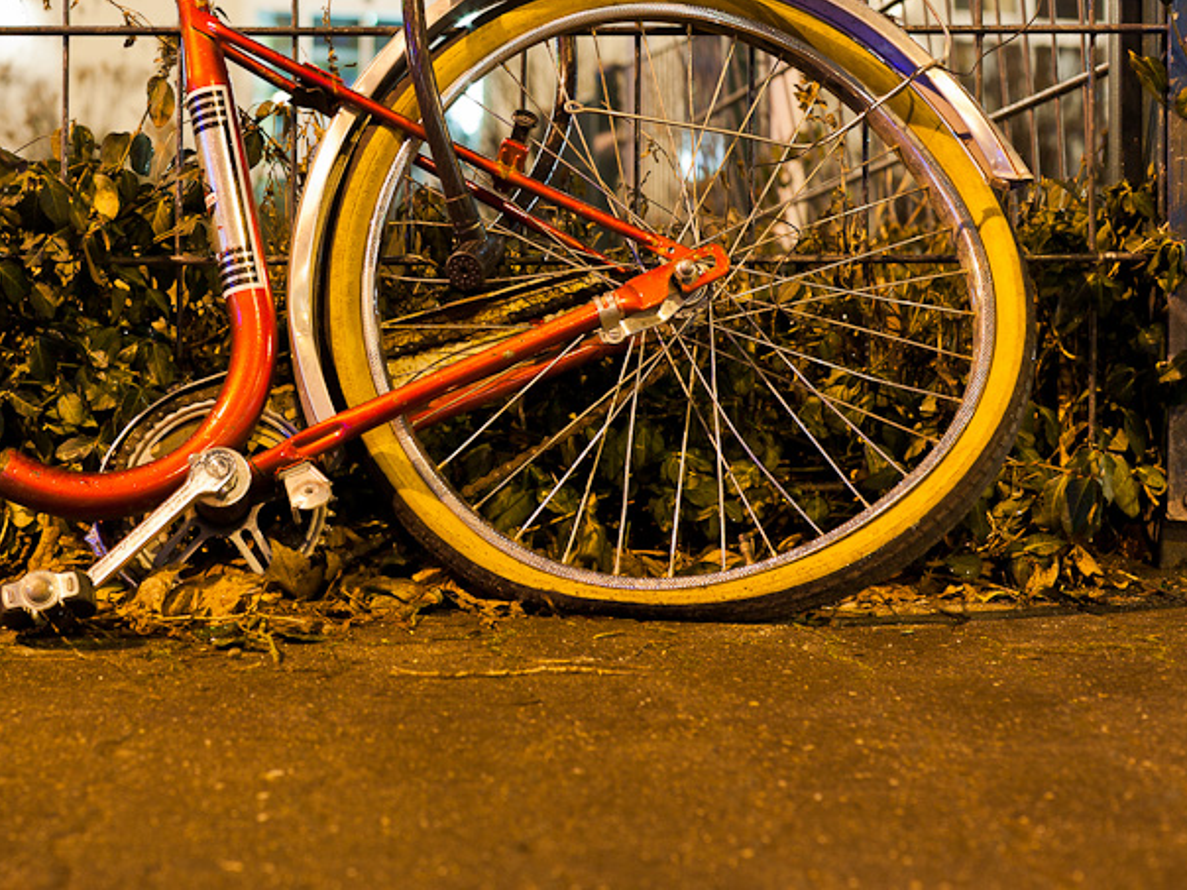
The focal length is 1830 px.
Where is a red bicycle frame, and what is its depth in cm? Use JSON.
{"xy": [260, 315], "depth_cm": 168.3}
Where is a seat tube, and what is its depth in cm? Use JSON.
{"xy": [219, 148], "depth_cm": 170.5}
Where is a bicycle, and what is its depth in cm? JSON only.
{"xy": [602, 291], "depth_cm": 183.4}
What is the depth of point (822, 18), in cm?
172.7
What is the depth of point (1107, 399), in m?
1.867
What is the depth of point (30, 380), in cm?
185.4
